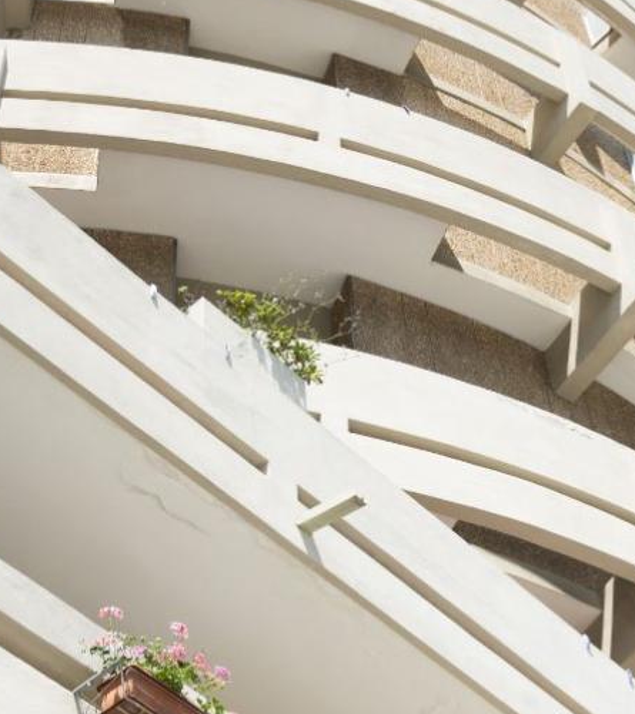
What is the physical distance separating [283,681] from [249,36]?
974 cm

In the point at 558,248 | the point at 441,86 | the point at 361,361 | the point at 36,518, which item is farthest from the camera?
the point at 441,86

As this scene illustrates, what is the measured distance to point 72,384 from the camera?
9989mm

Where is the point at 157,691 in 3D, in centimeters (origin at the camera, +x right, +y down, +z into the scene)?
(-69, 146, 813)

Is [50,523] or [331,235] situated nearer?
[50,523]

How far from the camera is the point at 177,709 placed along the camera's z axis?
26.7 ft

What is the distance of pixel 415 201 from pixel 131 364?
19.6 feet

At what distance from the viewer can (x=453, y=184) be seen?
645 inches

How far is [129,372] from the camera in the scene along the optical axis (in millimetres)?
10385

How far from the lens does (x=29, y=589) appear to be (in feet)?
27.7

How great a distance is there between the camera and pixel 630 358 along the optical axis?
1758 centimetres

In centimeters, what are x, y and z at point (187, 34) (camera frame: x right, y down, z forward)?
(-135, -336, 1919)

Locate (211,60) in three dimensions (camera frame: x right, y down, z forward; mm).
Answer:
(-1051, -2964, 18399)

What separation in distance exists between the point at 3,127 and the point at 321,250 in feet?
9.96

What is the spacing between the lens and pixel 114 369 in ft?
33.6

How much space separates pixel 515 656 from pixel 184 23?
31.5 ft

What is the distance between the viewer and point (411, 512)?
1163 centimetres

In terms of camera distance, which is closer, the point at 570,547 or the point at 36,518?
the point at 36,518

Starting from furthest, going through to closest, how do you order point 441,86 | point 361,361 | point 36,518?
1. point 441,86
2. point 361,361
3. point 36,518

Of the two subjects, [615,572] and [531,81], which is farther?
[531,81]

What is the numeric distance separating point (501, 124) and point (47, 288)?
39.0ft

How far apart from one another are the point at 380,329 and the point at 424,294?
2.12 ft

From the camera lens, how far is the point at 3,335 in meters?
9.83
